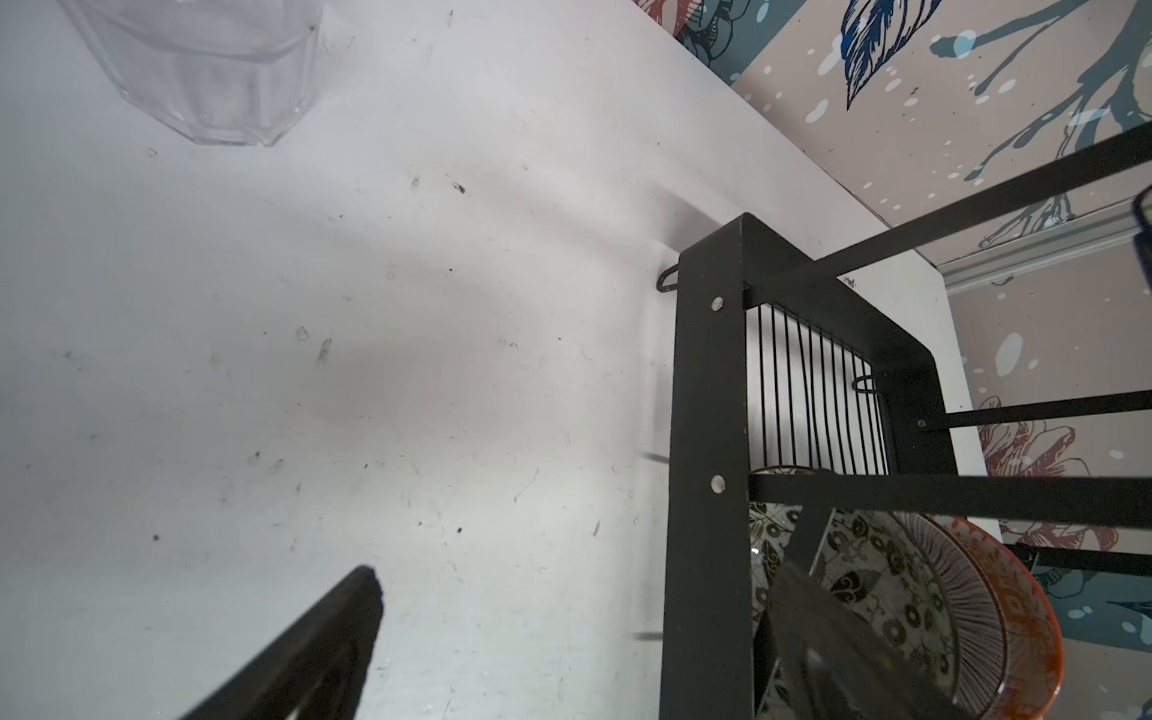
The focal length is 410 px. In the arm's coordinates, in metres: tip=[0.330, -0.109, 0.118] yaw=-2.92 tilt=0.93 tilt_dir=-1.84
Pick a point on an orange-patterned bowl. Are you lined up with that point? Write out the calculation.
Orange-patterned bowl: at (1034, 673)
Spot straight below the gripper: (439, 544)
Error right in the picture: about 0.283 m
Error up in the picture: about -0.067 m
Picture right, in the arm's axes = (cos(yaw), sin(yaw)) = (cos(-2.92), sin(-2.92)) = (-0.976, -0.220)
Picture up, in the arm's axes = (-sin(yaw), cos(yaw)) = (0.220, -0.976)
Move = error right * picture right + error up * picture up = 0.283 * (-0.976, -0.220) + (-0.067) * (0.220, -0.976) = (-0.291, 0.003) m
Target = tip + move = (0.330, -0.109) + (-0.291, 0.003) = (0.039, -0.106) m
Distance to move = sqrt((-0.291)^2 + 0.003^2) = 0.291 m
Lined up (within 0.02 m)? 0.291 >= 0.02, so no
